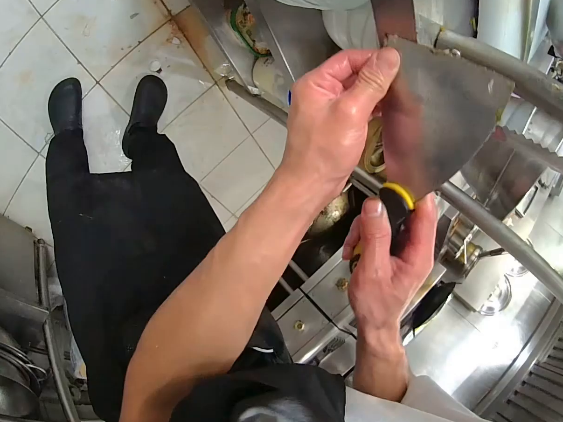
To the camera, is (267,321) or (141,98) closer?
(267,321)

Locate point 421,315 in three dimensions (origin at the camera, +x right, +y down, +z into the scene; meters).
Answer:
(0.895, 0.701, 1.634)

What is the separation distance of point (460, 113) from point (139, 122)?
0.870m

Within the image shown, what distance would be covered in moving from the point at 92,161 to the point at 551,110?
107.7cm

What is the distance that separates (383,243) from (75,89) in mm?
886

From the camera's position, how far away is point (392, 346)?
24.6 centimetres

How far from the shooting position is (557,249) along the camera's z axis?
1.621 meters

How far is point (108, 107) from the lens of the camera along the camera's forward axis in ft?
2.479

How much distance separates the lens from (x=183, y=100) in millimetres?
923

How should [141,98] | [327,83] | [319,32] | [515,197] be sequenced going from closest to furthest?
1. [327,83]
2. [515,197]
3. [319,32]
4. [141,98]

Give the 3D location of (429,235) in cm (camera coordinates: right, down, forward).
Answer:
(11.4, 2.0, 20.2)

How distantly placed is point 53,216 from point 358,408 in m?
0.595

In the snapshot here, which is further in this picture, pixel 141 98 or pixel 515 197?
pixel 141 98

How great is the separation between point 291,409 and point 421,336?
6.193 feet

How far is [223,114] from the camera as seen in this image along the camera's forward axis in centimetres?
105.6

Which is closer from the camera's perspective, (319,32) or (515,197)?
(515,197)

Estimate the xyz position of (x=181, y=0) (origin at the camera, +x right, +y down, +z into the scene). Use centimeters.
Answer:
(-32.8, -63.9, 67.7)

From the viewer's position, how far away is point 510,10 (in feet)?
0.431

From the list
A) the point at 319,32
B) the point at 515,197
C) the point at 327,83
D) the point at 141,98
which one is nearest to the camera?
the point at 327,83

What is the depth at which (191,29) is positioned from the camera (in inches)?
30.60

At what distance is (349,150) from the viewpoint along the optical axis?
18.9cm

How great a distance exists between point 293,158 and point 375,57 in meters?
0.095

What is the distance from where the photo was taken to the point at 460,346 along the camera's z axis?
1731mm
